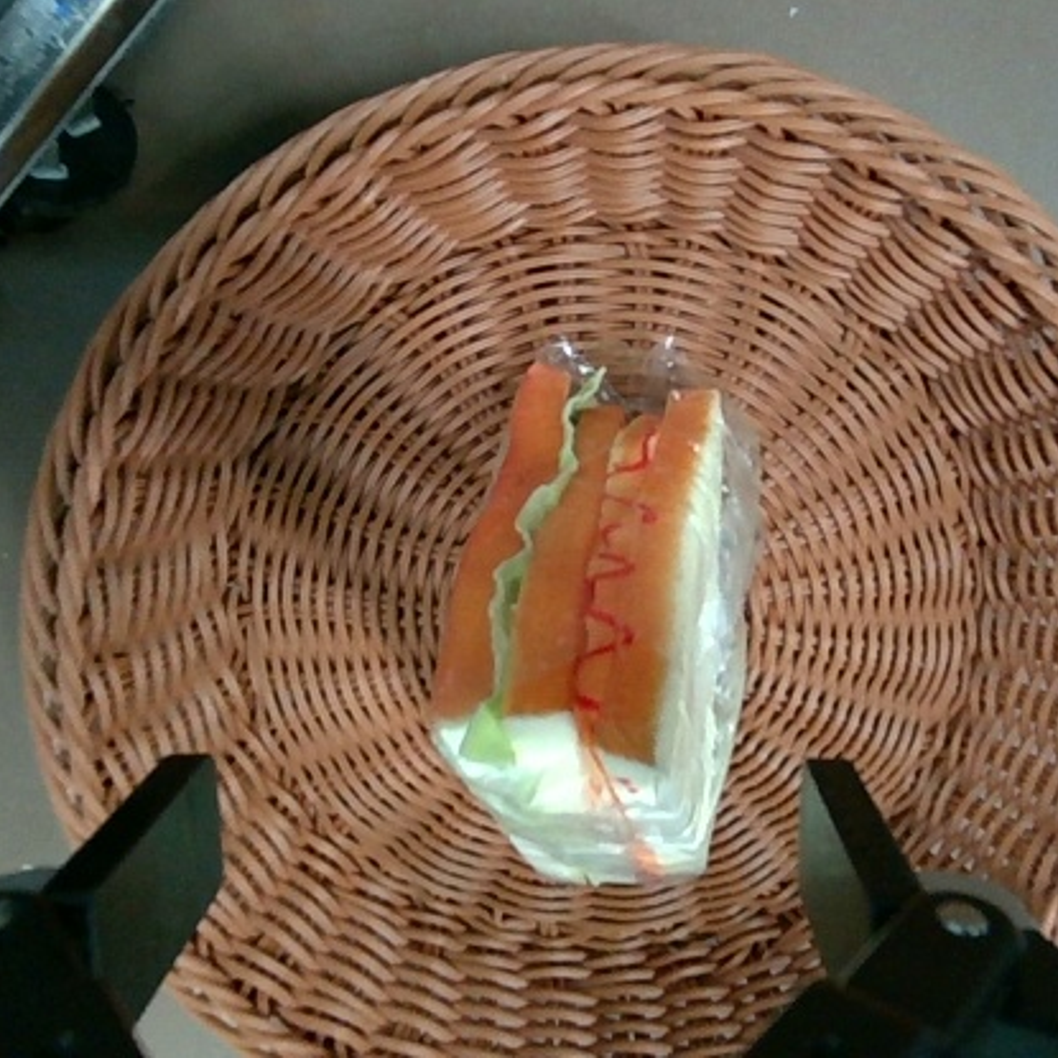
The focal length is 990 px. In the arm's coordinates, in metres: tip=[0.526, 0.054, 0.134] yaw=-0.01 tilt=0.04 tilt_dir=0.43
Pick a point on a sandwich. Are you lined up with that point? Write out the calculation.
Sandwich: at (595, 613)
Spot straight below the gripper: (518, 764)
Error right in the picture: about 0.015 m
Error up in the picture: about 0.021 m
Picture right, in the arm's axes = (cos(yaw), sin(yaw)) = (cos(-0.01), sin(-0.01)) = (1.000, -0.010)
Picture up, in the arm's axes = (-sin(yaw), cos(yaw)) = (0.010, 1.000)
Move = error right * picture right + error up * picture up = 0.015 * (1.000, -0.010) + 0.021 * (0.010, 1.000) = (0.015, 0.021) m
Target = tip + move = (0.526, 0.054) + (0.015, 0.021) = (0.541, 0.075) m
Distance to move = sqrt(0.015^2 + 0.021^2) = 0.026 m
Lined up (within 0.02 m)? 0.026 >= 0.02, so no
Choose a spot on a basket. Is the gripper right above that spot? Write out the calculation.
Basket: at (228, 424)
Spot straight below the gripper: (518, 764)
Error right in the picture: about -0.078 m
Error up in the picture: about 0.047 m
Picture right, in the arm's axes = (cos(yaw), sin(yaw)) = (cos(-0.01), sin(-0.01)) = (1.000, -0.010)
Picture up, in the arm's axes = (-sin(yaw), cos(yaw)) = (0.010, 1.000)
Move = error right * picture right + error up * picture up = -0.078 * (1.000, -0.010) + 0.047 * (0.010, 1.000) = (-0.078, 0.048) m
Target = tip + move = (0.526, 0.054) + (-0.078, 0.048) = (0.448, 0.102) m
Distance to move = sqrt((-0.078)^2 + 0.048^2) = 0.092 m
Lined up (within 0.02 m)? 0.092 >= 0.02, so no
